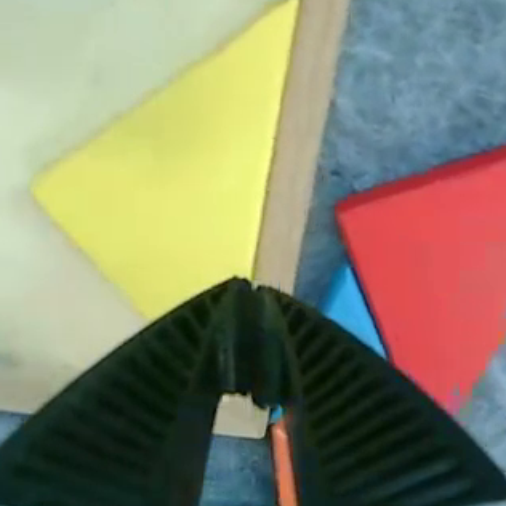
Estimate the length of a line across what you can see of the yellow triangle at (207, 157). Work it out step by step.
Real span ≈ 3.7 cm
Endpoints: (159, 90), (258, 228)
Span in the image = √((258 - 159)² + (228 - 90)²) = 170 px
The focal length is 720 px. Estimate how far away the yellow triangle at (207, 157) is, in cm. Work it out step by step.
Depth = focal length × real span / span in the image = 720 × 3.7 / 170 = 15.7 cm
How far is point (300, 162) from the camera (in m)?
0.152
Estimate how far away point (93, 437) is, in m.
0.086
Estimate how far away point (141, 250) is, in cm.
16.0
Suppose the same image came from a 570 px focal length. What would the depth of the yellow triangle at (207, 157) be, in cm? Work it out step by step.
Depth = focal length × real span / span in the image = 570 × 3.7 / 170 = 12.4 cm
